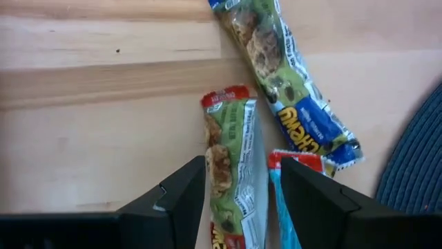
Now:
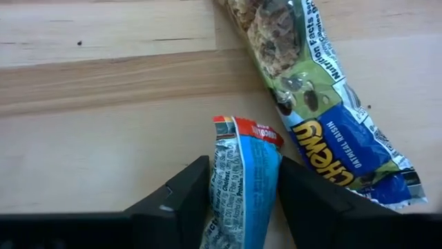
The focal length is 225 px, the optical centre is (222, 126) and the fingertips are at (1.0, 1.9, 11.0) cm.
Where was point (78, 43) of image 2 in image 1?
[116, 51]
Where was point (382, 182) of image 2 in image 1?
[338, 149]
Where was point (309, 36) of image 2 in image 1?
[287, 50]
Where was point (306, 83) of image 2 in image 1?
[286, 82]
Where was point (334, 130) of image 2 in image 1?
[305, 113]
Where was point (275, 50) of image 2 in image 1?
[265, 59]
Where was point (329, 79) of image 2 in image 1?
[301, 79]
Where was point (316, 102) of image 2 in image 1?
[293, 95]
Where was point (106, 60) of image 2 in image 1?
[138, 64]
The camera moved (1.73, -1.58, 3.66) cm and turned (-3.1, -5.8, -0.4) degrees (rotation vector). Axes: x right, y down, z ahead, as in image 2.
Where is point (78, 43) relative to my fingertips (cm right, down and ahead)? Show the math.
Same point in image 1: (116, 51)
Lens distortion: small
Corrected for the turn = (116, 51) rotated by (3.1, 5.8, 0.4) degrees = (141, 40)
Disparity in x = 141 − 78 = 63 px
Pixels from centre = 141 − 222 = -81 px
Depth = (focal length × move right − pixels from centre × move ahead) / disparity = (225 × 1.73 − (-81) × 3.66) / 63 = (389.25 − (-296.46)) / 63 = 685.71 / 63 = 10.9 cm
Right of the camera = (x − centre x) × depth / focal length = (78 − 222) × 10.9 / 225 = -7.0 cm
Down from the camera = (y − centre y) × depth / focal length = (43 − 126) × 10.9 / 225 = -4.0 cm
Offset = (right, down, depth) − fingertips = (-7.0, -4.0, 10.9) − (1.0, 1.9, 11.0) = (-8.0, -5.9, -0.1) cm
Between the fingers? no
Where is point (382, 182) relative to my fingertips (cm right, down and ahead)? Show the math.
Same point in image 1: (338, 149)
Lens distortion: small
Corrected for the turn = (338, 149) rotated by (3.1, 5.8, 0.4) degrees = (368, 139)
Disparity in y = 139 − 182 = -43 px
Pixels from centre = 139 − 126 = 13 px
Depth = (focal length × move down − pixels from centre × move ahead) / disparity = (225 × (-1.58) − 13 × 3.66) / (-43) = (-355.5 − 47.58) / (-43) = -403.08 / (-43) = 9.4 cm
Right of the camera = (x − centre x) × depth / focal length = (382 − 222) × 9.4 / 225 = 6.7 cm
Down from the camera = (y − centre y) × depth / focal length = (182 − 126) × 9.4 / 225 = 2.3 cm
Offset = (right, down, depth) − fingertips = (6.7, 2.3, 9.4) − (1.0, 1.9, 11.0) = (5.7, 0.4, -1.6) cm
Between the fingers? no
